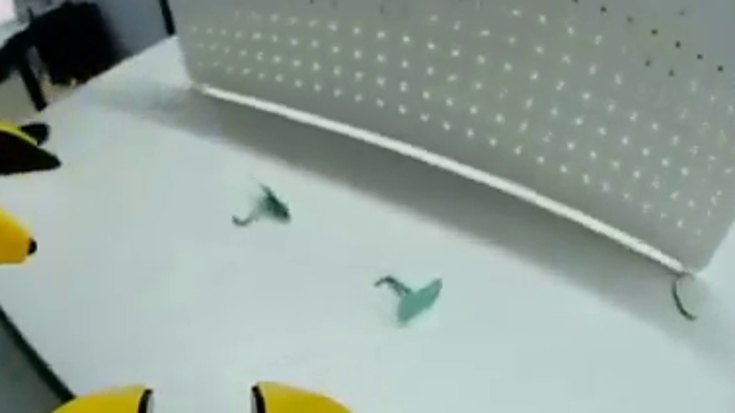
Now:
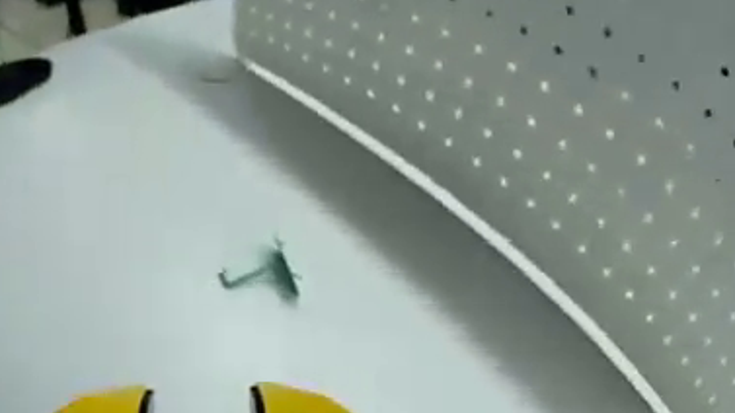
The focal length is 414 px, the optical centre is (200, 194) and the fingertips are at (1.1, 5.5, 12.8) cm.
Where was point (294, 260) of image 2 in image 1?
[281, 196]
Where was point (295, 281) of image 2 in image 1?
[285, 208]
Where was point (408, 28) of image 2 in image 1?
[328, 29]
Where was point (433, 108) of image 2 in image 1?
[364, 83]
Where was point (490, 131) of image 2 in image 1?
[406, 86]
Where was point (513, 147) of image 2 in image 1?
[425, 91]
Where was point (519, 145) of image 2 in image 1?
[429, 88]
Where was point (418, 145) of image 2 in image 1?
[358, 112]
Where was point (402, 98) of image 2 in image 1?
[339, 83]
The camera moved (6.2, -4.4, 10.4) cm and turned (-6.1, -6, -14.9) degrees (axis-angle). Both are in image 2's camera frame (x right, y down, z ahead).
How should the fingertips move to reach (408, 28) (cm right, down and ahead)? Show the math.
In image 1: (328, 29)
Lens distortion: too large to triangulate
Depth by eye ≈ 25.0 cm
Right of the camera ≈ 14.7 cm
Down from the camera ≈ -11.8 cm
From the fingertips = (right, down, depth) - fingertips = (14.7, -11.8, 25.0) - (1.1, 5.5, 12.8) = (13.6, -17.3, 12.2) cm
Is that point where the fingertips would close? no
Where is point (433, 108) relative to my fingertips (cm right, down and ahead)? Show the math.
In image 1: (364, 83)
Lens distortion: too large to triangulate
Depth by eye ≈ 26.2 cm
Right of the camera ≈ 16.9 cm
Down from the camera ≈ -6.3 cm
From the fingertips = (right, down, depth) - fingertips = (16.9, -6.3, 26.2) - (1.1, 5.5, 12.8) = (15.8, -11.8, 13.4) cm
Is that point where the fingertips would close? no
